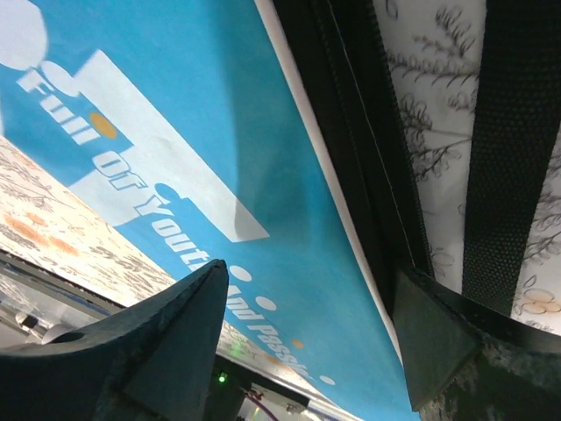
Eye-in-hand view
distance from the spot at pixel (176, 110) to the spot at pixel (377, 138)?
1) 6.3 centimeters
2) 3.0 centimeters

1

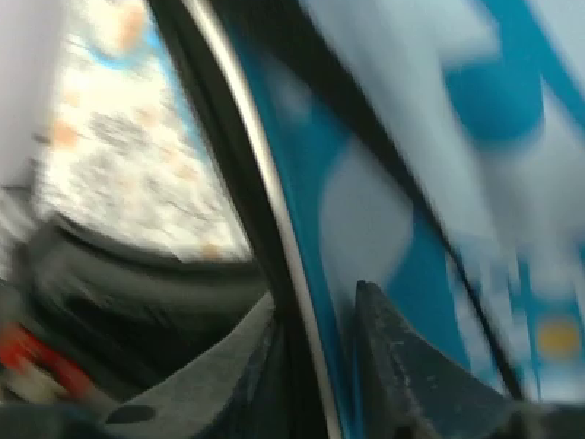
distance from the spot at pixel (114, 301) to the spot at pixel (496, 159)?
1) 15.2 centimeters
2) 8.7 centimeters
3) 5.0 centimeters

1

